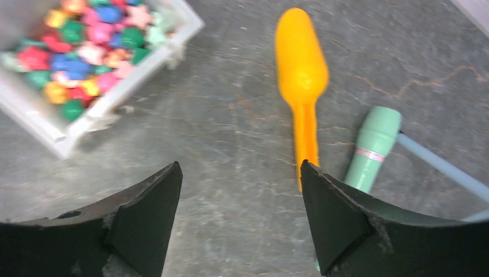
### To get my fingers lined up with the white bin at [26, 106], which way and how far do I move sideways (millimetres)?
About 189 mm left, I think.

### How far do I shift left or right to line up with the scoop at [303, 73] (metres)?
About 0.070 m right.

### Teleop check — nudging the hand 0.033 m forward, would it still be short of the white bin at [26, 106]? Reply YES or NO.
YES.

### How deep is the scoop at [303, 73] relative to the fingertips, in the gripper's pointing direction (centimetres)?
The scoop at [303, 73]: 15.7 cm.

